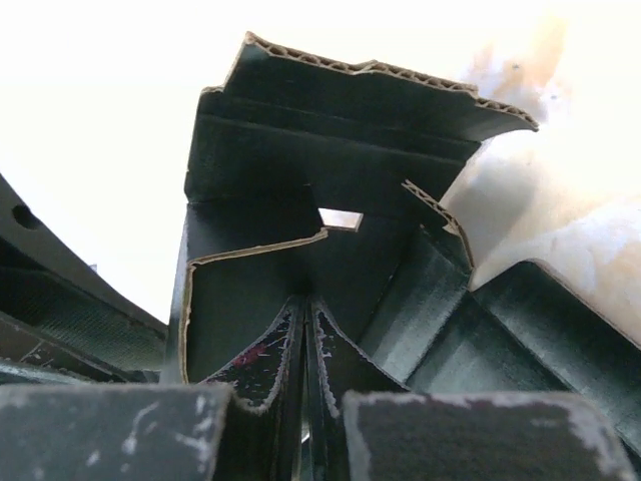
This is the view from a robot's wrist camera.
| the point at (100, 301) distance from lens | 14.4 centimeters |
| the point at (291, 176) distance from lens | 11.9 centimeters |
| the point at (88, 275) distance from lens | 14.6 centimeters |
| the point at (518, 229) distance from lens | 12.3 centimeters |
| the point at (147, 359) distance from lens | 16.0 centimeters |
